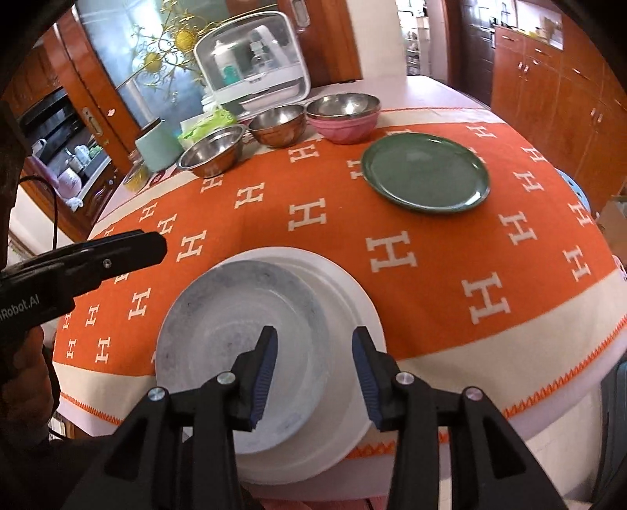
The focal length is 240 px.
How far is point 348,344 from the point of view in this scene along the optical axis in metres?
0.188

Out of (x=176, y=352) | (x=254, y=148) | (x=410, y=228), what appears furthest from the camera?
(x=254, y=148)

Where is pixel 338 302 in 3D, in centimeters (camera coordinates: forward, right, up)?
(20.5, 2.1, -2.8)

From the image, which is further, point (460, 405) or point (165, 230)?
point (165, 230)

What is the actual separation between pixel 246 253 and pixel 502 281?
273mm

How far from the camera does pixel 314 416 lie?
0.169 m

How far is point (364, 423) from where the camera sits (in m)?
0.145

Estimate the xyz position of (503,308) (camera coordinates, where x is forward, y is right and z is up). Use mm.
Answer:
(172, 178, -37)

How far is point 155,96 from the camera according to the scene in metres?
0.525

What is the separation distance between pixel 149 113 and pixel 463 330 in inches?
36.07

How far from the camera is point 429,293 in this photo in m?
0.201

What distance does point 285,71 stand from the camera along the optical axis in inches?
17.11

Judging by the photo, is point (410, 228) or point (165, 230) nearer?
point (410, 228)

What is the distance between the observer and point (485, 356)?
0.157 meters

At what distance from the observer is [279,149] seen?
0.392 m

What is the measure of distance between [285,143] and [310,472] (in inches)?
17.59

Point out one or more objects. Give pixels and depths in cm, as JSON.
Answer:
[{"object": "larger white bowl", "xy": [353, 314], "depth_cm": 19.4}, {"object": "green plate", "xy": [425, 173], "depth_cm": 27.1}, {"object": "orange H-patterned tablecloth", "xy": [451, 243], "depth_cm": 22.1}, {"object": "pale blue patterned bowl", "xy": [243, 334], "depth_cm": 21.8}]

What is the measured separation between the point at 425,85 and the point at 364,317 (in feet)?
2.254
